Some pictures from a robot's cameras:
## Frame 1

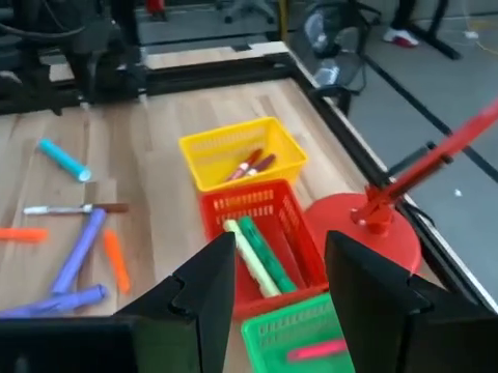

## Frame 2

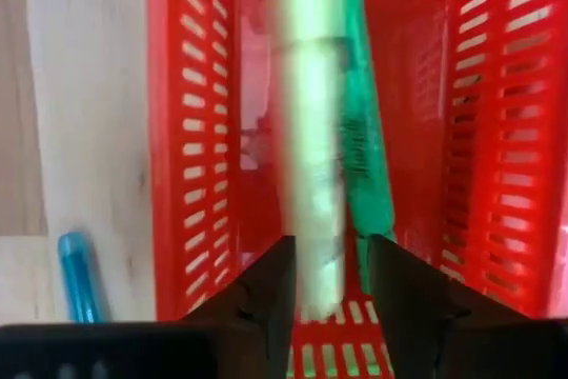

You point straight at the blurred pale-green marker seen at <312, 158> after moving 7 mm to the left and 25 mm up.
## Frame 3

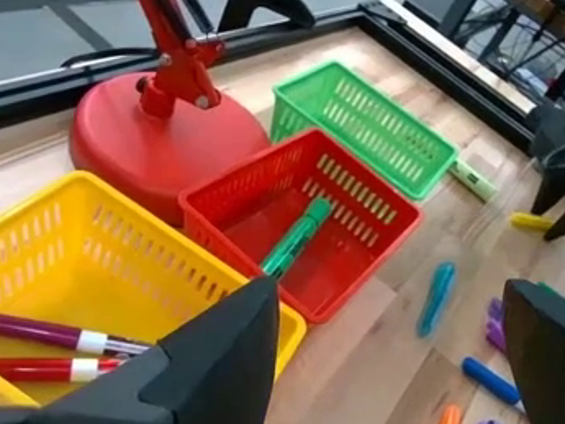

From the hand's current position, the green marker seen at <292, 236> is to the left.
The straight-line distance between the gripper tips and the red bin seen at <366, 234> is 315 mm.
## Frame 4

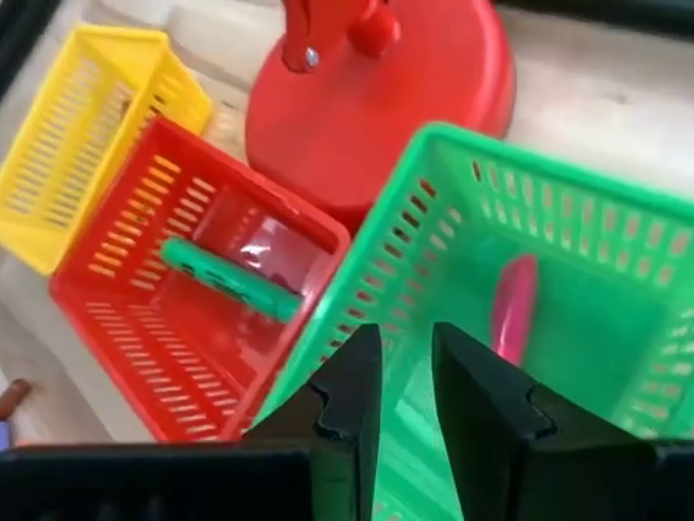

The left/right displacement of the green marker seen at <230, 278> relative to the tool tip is 82 mm to the left.
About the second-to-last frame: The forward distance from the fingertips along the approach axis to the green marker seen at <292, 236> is 257 mm.
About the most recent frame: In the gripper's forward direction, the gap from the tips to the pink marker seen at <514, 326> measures 68 mm.
